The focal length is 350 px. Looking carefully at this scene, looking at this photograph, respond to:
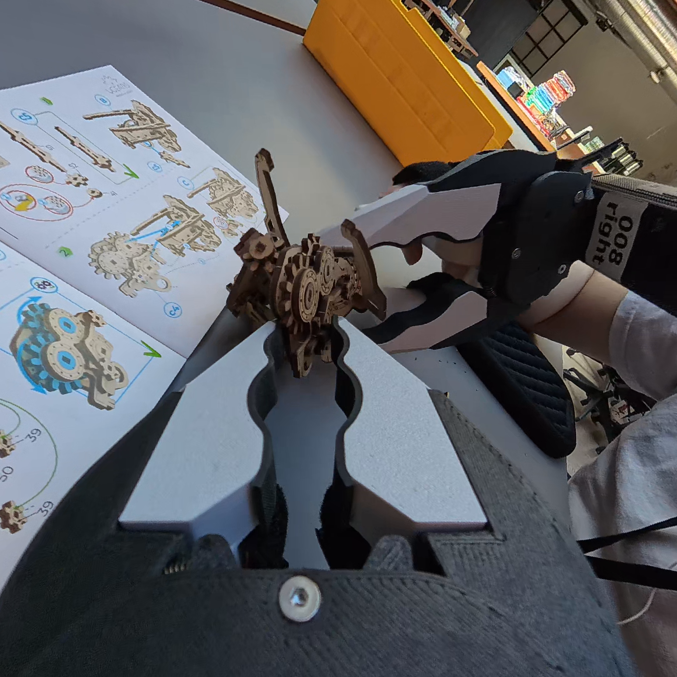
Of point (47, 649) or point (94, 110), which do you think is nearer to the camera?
point (47, 649)

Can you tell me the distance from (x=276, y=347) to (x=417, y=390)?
0.05m

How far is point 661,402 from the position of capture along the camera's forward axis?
1.205 feet

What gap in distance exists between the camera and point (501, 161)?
0.577 feet

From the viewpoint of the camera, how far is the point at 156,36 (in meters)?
0.27

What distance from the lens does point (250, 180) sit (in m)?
0.25

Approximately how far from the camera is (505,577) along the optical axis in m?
0.06

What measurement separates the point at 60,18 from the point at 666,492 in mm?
551

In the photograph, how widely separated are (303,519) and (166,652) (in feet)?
0.39

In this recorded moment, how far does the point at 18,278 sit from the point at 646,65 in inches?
311.49

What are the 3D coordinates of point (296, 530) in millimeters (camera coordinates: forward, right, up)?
(148, -19, -83)

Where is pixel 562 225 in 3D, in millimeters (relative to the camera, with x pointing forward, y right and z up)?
(205, 119, 60)

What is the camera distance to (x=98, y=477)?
2.64 inches

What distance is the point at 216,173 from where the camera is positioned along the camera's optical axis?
0.23 m

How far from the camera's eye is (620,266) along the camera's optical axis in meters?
0.19

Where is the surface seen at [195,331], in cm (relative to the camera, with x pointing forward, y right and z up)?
(16.3, -6.9, 0.3)

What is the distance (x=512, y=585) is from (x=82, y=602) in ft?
0.22

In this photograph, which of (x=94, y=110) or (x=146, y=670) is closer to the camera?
(x=146, y=670)

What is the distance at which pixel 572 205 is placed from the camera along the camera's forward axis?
0.20 meters

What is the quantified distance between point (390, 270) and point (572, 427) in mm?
238
